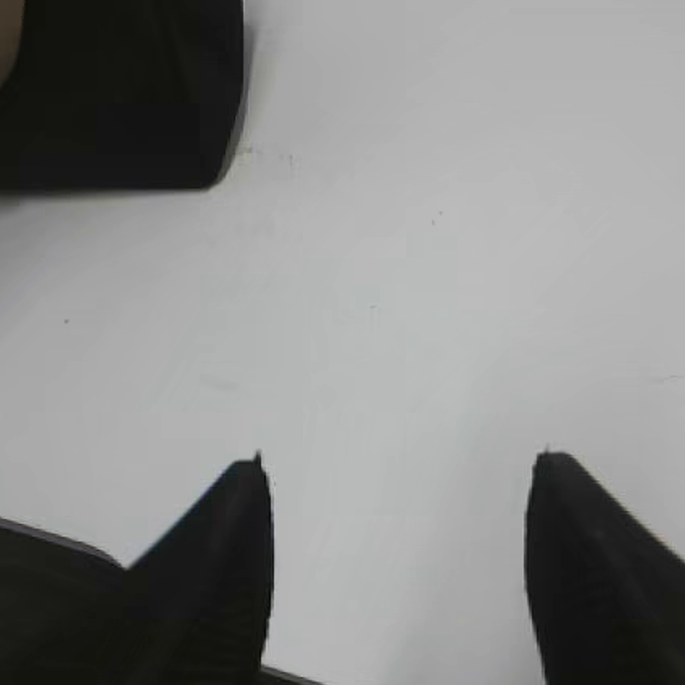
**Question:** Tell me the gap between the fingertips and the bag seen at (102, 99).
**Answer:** Measured from the fingertips, the bag seen at (102, 99) is 13.6 in away.

